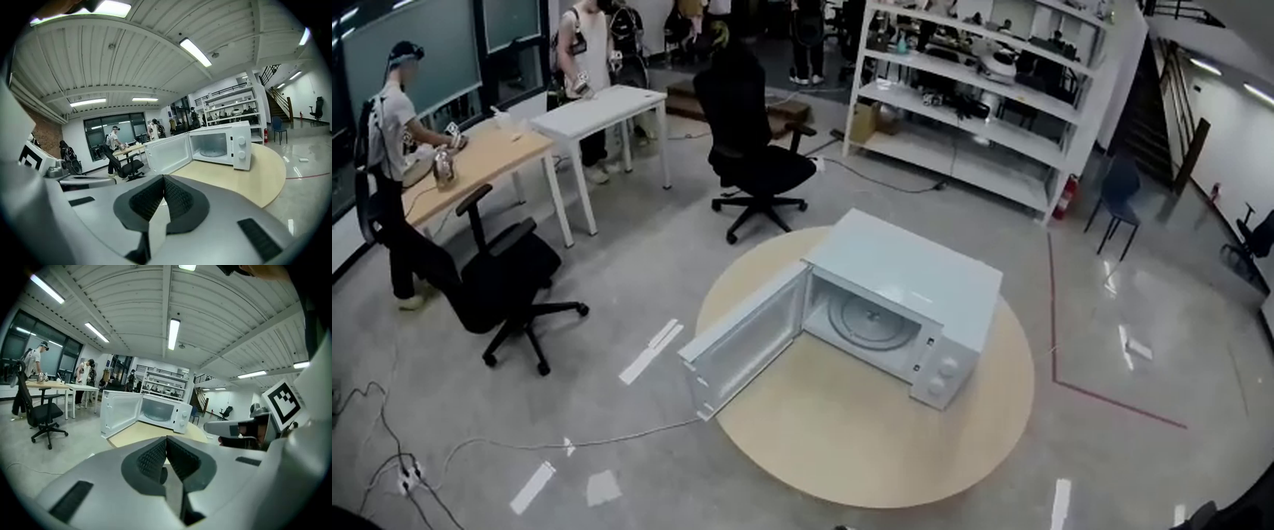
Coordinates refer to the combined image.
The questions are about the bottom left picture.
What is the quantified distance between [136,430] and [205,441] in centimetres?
56.7

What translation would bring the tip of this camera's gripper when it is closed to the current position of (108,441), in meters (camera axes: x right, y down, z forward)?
(-0.309, 0.179, 0.220)

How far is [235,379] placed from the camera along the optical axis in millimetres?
3395

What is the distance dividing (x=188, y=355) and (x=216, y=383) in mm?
3007

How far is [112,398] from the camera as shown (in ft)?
1.077

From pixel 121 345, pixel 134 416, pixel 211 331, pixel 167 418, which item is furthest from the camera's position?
pixel 121 345

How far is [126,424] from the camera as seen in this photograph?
0.495 m

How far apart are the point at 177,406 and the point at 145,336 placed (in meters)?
2.967

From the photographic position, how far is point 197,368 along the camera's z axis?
12.191ft

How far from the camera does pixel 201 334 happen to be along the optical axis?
1.738 m

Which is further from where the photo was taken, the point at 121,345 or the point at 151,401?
the point at 121,345

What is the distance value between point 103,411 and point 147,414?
49.2 centimetres

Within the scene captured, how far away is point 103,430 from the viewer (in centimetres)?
32.1

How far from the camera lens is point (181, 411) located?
616mm

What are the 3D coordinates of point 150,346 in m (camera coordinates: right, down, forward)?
(-0.662, -2.220, 3.028)

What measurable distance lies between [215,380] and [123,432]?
18.954ft

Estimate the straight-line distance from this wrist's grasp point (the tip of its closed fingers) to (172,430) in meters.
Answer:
0.602

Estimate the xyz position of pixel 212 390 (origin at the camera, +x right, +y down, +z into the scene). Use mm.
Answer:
(3607, -554, 5459)

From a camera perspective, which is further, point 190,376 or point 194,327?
point 190,376

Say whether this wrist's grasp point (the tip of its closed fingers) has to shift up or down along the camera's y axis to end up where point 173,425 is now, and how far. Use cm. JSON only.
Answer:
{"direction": "down", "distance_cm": 18.4}

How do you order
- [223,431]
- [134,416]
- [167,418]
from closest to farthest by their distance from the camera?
[223,431], [134,416], [167,418]

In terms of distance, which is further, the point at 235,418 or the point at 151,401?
the point at 235,418

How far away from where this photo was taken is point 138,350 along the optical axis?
351.1cm

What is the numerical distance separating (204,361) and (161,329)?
2.296 metres

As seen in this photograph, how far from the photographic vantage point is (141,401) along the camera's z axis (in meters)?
0.666

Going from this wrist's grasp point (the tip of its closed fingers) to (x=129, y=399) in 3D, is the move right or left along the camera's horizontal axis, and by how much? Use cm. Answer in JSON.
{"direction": "left", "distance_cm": 24.3}

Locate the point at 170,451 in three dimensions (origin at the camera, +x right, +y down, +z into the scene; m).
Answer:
(0.007, 0.076, 0.097)
